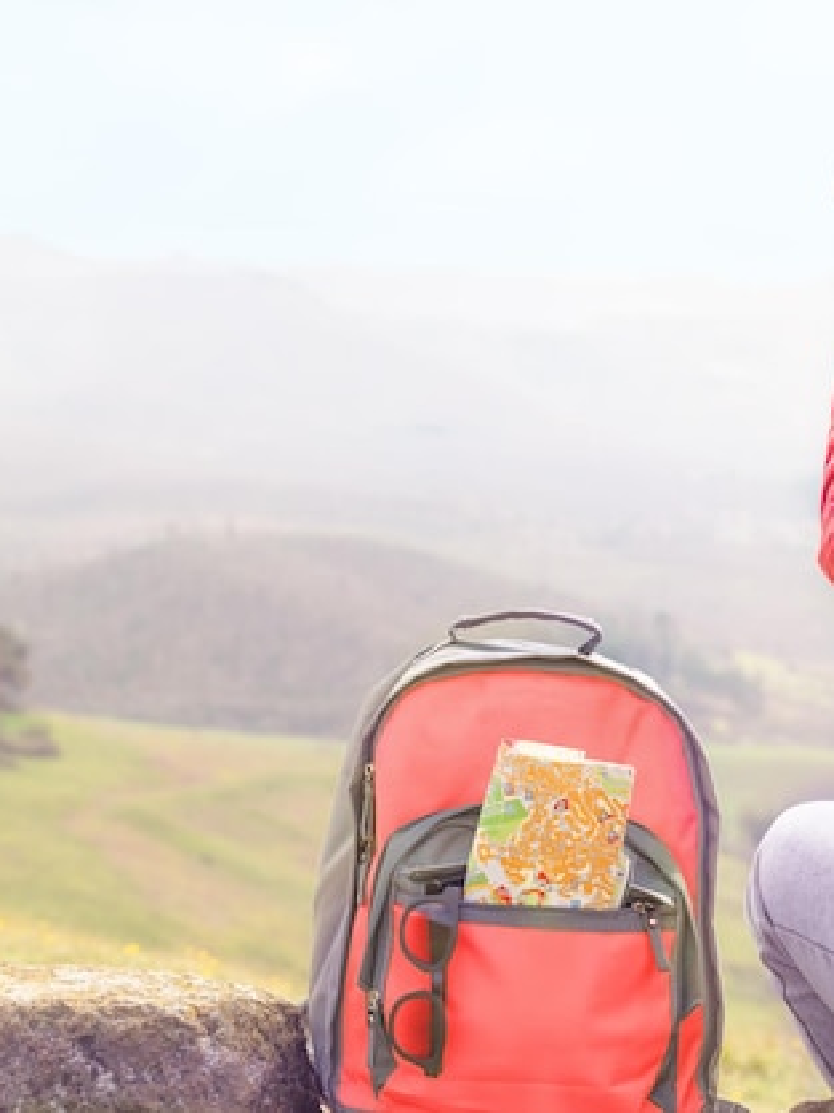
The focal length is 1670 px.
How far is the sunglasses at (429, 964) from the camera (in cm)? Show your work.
Endpoints: (443, 893), (427, 1077)
True span ≈ 32.7 cm
Span in pixels = √((443 - 427)² + (1077 - 893)²) = 185 px
Distance from the camera = focal length · true span / span in pixels = 1670 · 32.7 / 185 = 295.2 cm
